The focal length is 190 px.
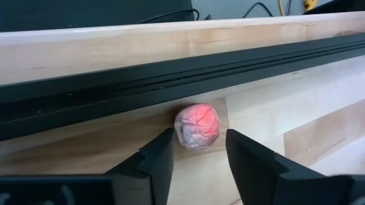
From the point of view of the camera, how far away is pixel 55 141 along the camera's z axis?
0.090 meters

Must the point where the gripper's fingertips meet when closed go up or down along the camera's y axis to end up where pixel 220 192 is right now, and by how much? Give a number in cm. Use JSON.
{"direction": "down", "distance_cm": 4.5}

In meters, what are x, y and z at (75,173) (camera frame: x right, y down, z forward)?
(-0.056, 0.035, 0.094)

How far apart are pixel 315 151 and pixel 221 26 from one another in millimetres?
149

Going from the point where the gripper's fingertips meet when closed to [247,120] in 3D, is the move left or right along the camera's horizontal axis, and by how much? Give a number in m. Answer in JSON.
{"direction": "right", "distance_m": 0.037}

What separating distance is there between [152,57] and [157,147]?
53 mm

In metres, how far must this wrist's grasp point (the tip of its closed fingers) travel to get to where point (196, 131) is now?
0.010

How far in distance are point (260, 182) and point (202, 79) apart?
0.055 meters

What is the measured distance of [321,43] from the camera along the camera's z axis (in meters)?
0.134

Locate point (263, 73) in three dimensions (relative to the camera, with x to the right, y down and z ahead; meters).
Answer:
(0.049, -0.019, 0.114)

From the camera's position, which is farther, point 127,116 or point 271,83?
point 271,83

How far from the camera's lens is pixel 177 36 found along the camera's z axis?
0.361 feet

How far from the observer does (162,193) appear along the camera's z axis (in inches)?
2.85

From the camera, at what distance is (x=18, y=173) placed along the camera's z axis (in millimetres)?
84

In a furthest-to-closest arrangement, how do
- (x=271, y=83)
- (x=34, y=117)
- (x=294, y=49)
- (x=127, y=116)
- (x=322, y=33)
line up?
(x=322, y=33)
(x=271, y=83)
(x=294, y=49)
(x=127, y=116)
(x=34, y=117)

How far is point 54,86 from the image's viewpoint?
0.072m

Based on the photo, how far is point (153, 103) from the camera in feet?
0.292

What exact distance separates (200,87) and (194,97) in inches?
0.84

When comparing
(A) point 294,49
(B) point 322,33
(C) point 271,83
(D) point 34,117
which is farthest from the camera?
(B) point 322,33

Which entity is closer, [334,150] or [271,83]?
[271,83]

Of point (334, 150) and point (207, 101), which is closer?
point (207, 101)

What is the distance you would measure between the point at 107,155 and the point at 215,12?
104.4 cm

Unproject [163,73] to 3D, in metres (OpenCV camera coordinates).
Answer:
(-0.010, -0.015, 0.089)

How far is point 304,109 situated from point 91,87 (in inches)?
6.68

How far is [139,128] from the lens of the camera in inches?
4.19

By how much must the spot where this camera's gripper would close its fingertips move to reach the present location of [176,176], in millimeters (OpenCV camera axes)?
(-15, 27, 8)

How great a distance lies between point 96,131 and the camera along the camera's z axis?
9.7 cm
